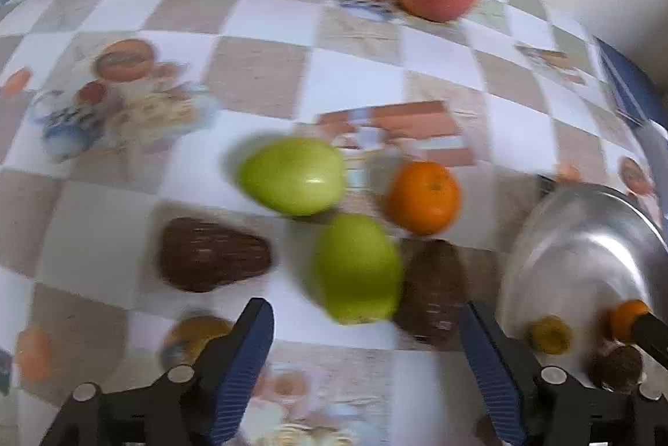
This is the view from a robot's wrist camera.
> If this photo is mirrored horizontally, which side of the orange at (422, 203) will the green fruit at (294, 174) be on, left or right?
right
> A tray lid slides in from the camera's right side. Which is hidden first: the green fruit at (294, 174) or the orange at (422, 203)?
the orange
